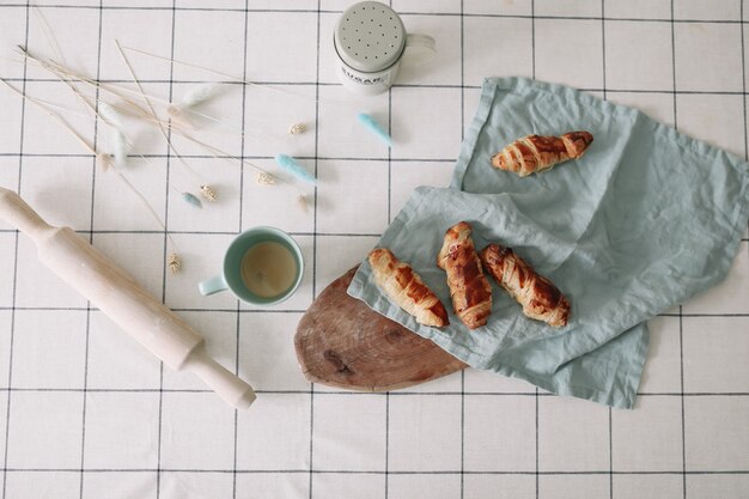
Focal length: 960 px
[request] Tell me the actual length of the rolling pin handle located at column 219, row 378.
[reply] Roughly 85 mm.
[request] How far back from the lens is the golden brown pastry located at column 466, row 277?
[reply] Roughly 1033 mm.
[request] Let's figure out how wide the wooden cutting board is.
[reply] Roughly 136 mm.
